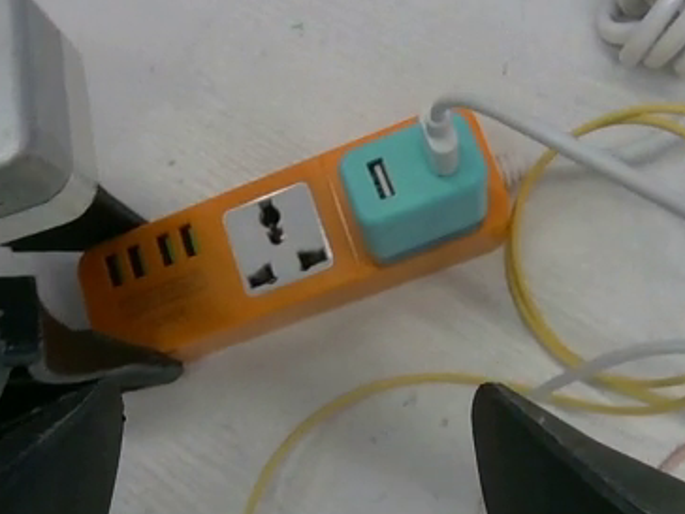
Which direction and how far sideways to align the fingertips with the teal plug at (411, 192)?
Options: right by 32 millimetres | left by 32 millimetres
right by 32 millimetres
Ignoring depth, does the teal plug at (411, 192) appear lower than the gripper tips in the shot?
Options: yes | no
no
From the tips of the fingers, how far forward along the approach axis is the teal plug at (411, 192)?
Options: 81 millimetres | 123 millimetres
81 millimetres
